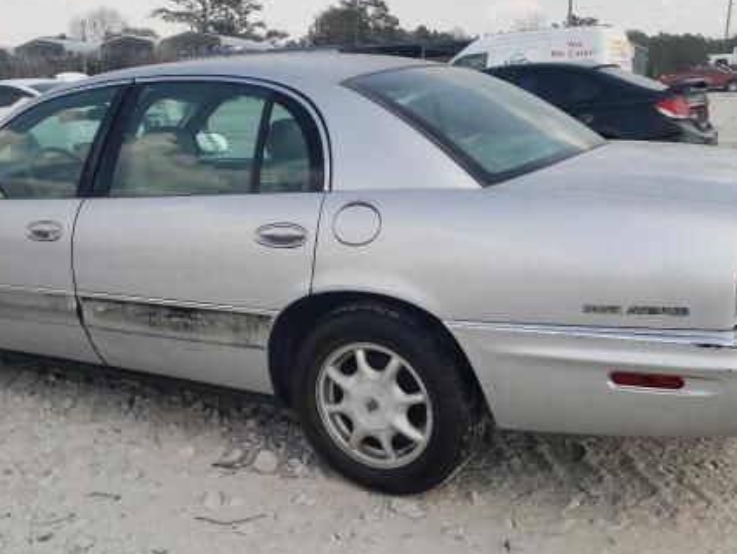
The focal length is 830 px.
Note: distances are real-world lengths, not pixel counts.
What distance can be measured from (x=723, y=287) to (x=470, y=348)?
2.39ft

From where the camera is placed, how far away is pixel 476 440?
2.76m

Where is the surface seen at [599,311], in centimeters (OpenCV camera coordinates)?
(65, 10, 241)

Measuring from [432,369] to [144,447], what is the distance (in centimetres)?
137

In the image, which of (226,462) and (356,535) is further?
(226,462)

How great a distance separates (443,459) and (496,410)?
25 centimetres

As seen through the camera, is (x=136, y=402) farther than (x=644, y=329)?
Yes

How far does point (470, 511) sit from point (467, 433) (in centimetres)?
31

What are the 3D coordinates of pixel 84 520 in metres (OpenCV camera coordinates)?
(-0.98, 0.84, 2.80)

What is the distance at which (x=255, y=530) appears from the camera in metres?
2.74

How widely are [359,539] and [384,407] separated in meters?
0.43

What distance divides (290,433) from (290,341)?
63 centimetres

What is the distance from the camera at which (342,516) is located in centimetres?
280

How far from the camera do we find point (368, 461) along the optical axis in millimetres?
2898

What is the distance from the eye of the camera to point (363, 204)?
272 cm

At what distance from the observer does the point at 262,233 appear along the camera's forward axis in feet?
9.38

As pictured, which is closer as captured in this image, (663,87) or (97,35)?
(663,87)

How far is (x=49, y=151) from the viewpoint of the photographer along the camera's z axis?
356 cm

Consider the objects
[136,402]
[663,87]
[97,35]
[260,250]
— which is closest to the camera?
[260,250]

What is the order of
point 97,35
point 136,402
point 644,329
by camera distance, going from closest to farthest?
point 644,329
point 136,402
point 97,35

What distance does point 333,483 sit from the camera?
302 centimetres

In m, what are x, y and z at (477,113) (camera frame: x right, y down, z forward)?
(0.41, -0.61, 3.16)

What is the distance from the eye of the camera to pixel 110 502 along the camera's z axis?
291 cm
